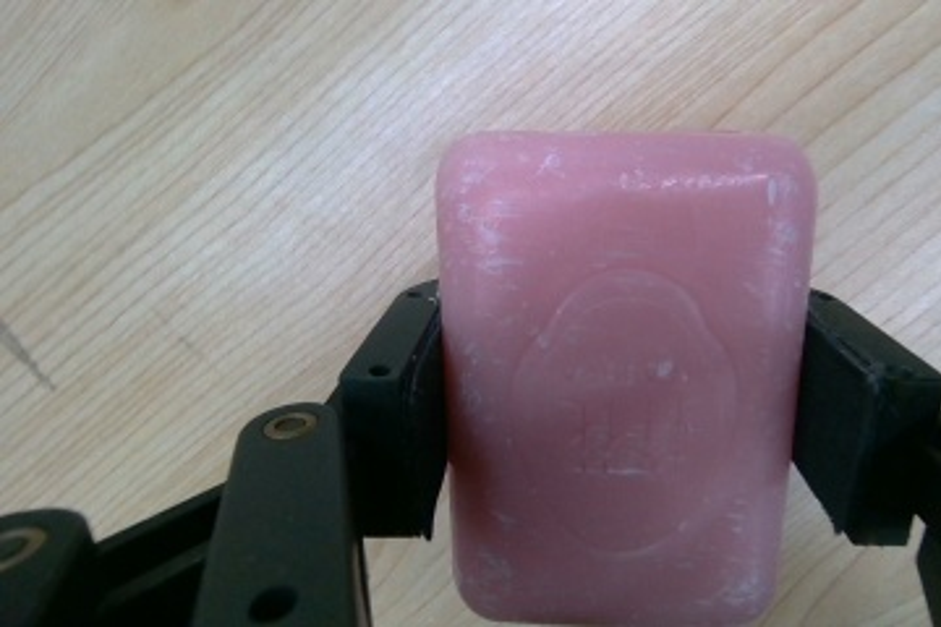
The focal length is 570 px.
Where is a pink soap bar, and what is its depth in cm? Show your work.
Location: (626, 241)
Opposite edges: (448, 378), (795, 378)
Span in the image = 795 - 448 = 347 px
Actual span: about 4.8 cm
Depth = focal length * actual span / span in the image = 570 * 4.8 / 347 = 7.9 cm
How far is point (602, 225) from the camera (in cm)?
7.1
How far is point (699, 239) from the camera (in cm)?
7.2
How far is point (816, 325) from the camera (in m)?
0.080
